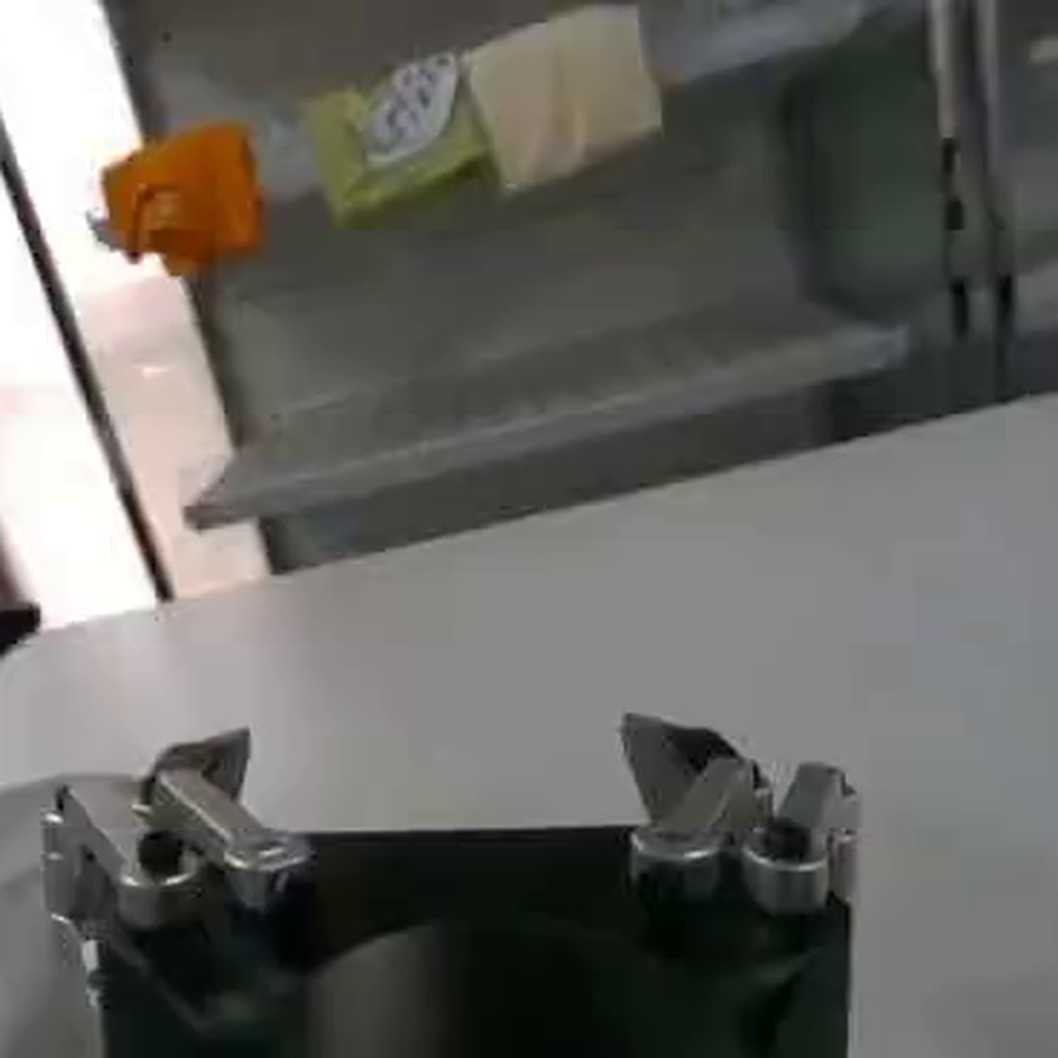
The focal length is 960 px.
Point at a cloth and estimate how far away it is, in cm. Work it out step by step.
Position in the image: (564, 87)
Edge pixels: (484, 122), (647, 66)
Size in the image = sqrt((647 - 484)**2 + (122 - 66)**2) = 172 px
Actual size ~ 18.5 cm
Depth = focal length * actual size / size in the image = 960 * 18.5 / 172 = 103.3 cm
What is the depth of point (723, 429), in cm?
147.3
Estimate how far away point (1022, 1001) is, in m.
0.230
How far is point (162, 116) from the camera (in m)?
1.472
